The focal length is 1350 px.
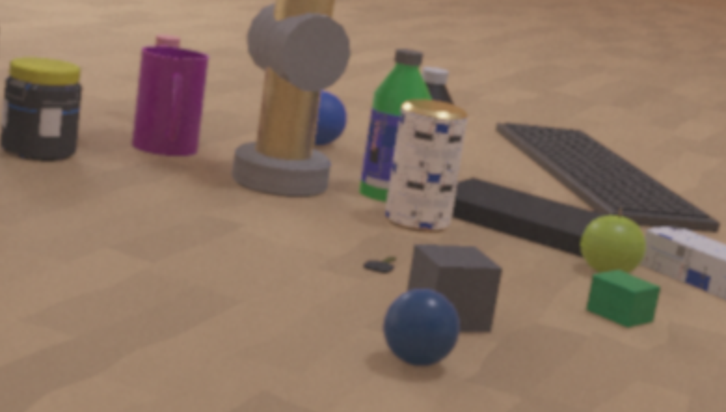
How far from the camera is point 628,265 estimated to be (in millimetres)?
1278

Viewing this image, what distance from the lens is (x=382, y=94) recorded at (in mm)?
1421

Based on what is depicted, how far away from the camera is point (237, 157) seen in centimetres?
141.5

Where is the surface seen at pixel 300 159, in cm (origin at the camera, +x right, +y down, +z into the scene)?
(-6.5, -4.9, 141.5)

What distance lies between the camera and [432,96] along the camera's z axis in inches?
61.06

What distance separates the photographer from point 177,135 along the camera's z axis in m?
1.490

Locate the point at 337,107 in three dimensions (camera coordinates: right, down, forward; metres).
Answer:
(-0.030, -0.119, 1.626)

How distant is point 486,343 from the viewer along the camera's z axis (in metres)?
1.068

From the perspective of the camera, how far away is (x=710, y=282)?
4.232ft

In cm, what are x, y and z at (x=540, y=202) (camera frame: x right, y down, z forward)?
(18.9, -0.4, 145.1)

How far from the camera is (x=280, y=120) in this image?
1.398 m

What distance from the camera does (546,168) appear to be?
5.558ft
